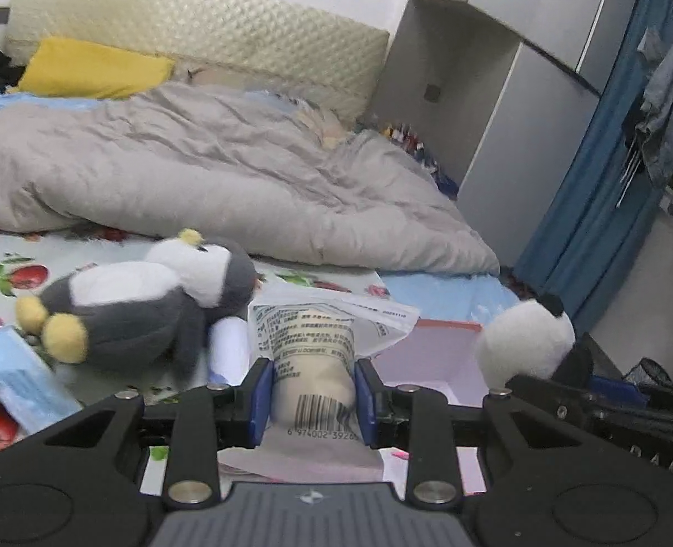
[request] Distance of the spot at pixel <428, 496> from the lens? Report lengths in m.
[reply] The estimated depth of the spot at pixel <428, 496> from the camera is 0.06 m.
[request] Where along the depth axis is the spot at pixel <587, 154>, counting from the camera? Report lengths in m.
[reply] From the lens, the spot at pixel <587, 154> is about 2.01 m away.
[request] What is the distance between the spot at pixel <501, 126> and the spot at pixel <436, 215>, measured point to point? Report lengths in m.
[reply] Measured point to point, the spot at pixel <501, 126> and the spot at pixel <436, 215> are 1.06 m apart.
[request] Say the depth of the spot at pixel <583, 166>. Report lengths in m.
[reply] From the lens, the spot at pixel <583, 166> is about 2.05 m away.
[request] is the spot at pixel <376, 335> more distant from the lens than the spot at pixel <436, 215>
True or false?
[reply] false
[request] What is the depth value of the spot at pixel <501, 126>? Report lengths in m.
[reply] The spot at pixel <501, 126> lies at roughly 1.80 m from the camera.
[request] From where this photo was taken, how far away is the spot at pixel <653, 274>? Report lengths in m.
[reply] The camera sees the spot at pixel <653, 274> at a depth of 1.77 m.
